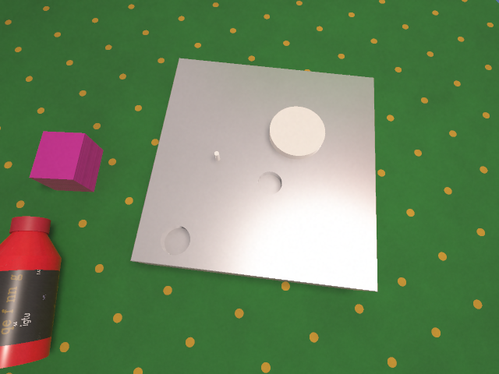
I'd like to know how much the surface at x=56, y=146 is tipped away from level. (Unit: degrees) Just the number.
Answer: 0
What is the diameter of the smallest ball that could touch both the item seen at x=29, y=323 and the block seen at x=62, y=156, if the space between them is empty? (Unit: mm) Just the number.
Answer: 36
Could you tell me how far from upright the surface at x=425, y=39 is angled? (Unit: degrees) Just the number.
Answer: 90
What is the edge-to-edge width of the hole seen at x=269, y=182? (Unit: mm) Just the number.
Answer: 22
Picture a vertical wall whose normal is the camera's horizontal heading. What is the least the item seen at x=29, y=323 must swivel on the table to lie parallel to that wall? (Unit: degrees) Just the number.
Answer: 86
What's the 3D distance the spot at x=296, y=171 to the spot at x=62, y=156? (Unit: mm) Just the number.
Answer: 227
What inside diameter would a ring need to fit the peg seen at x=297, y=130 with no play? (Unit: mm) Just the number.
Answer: 52
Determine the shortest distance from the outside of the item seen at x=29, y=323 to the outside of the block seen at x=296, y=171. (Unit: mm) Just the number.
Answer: 75
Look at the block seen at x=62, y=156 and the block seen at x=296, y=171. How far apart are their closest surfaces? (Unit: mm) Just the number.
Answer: 76
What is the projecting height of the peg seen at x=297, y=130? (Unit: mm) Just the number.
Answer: 8
